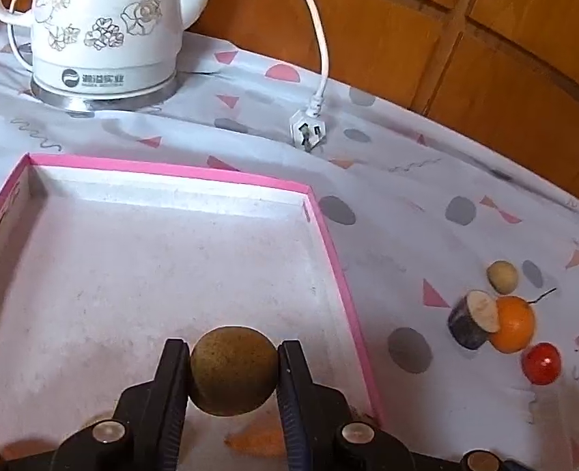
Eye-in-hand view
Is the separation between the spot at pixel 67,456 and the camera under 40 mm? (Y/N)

N

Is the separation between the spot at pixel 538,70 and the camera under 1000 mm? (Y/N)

Y

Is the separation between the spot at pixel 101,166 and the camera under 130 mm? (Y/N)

N

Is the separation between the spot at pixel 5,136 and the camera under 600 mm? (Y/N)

Y

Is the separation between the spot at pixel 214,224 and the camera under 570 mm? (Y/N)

Y

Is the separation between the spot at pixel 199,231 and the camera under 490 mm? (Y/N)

Y

